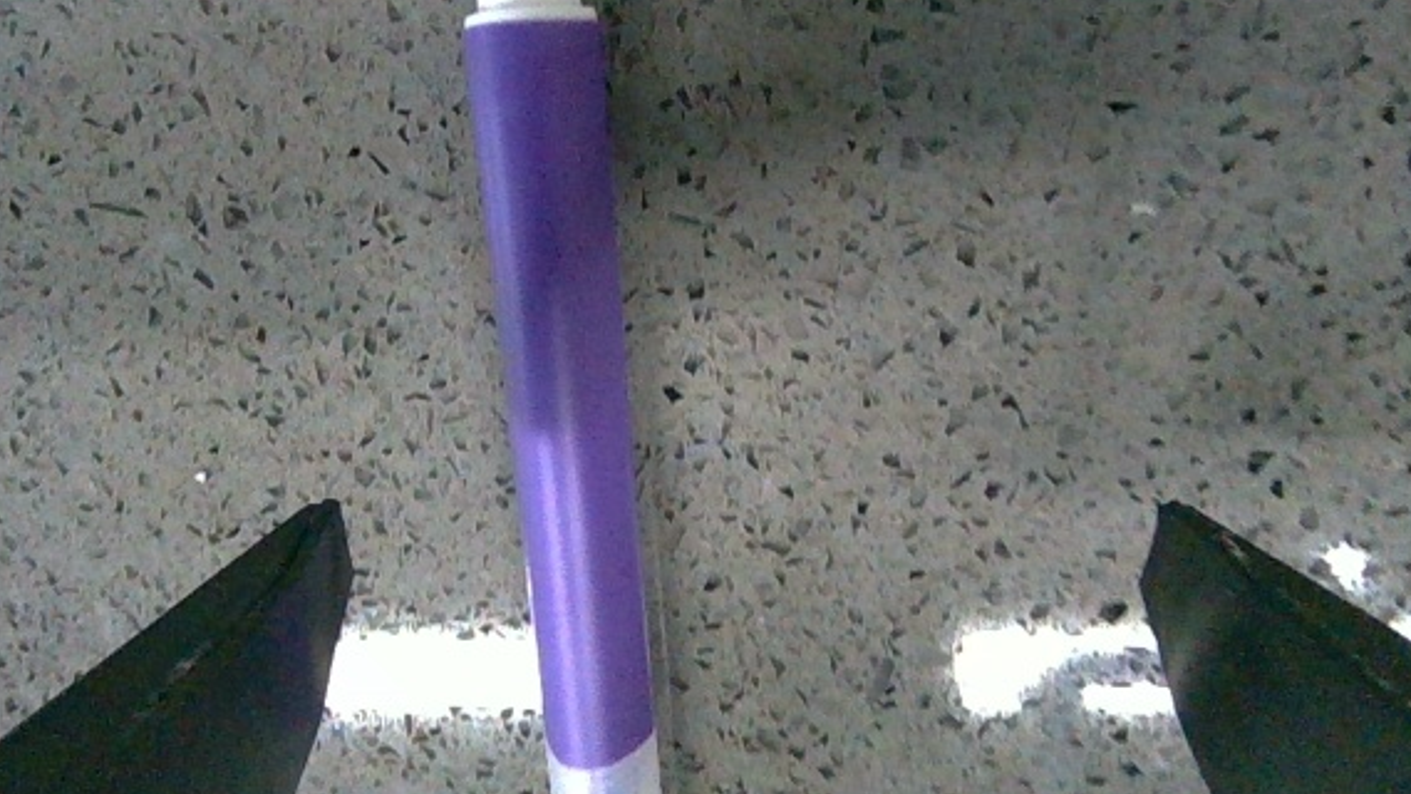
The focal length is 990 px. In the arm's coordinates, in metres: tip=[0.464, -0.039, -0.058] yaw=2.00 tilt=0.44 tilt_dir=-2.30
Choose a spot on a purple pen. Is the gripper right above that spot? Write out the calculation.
Purple pen: pixel (531, 40)
Where the gripper would land: (748, 480)
Offset right in the picture ≈ -0.024 m
Offset up in the picture ≈ 0.052 m
Picture right, in the arm's axes = (cos(yaw), sin(yaw)) = (cos(2.00), sin(2.00)) = (-0.416, 0.909)
Picture up, in the arm's axes = (-sin(yaw), cos(yaw)) = (-0.909, -0.416)
Move = offset right × picture right + offset up × picture up = -0.024 × (-0.416, 0.909) + 0.052 × (-0.909, -0.416) = (-0.037, -0.043) m
Goal = tip + move = (0.464, -0.039) + (-0.037, -0.043) = (0.427, -0.082) m
Length of the move = √((-0.037)² + (-0.043)²) = 0.057 m
Lined up (within 0.02 m)? 0.057 ≥ 0.02, so no
